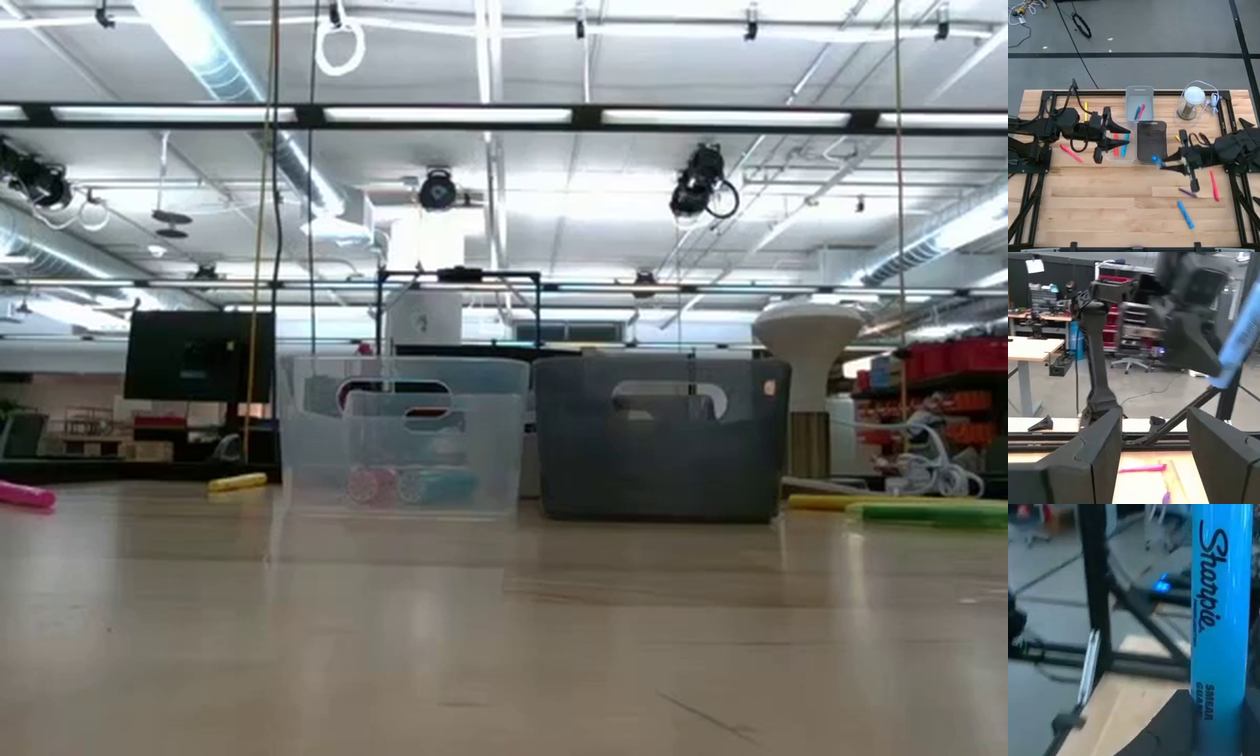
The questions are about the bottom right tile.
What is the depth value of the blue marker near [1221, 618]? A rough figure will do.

3 inches

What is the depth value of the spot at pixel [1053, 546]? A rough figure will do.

201 inches

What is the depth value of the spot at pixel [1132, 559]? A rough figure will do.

169 inches

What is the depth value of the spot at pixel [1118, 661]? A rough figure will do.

31 inches

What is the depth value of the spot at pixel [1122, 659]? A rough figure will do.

31 inches

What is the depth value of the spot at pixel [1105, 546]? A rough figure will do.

24 inches

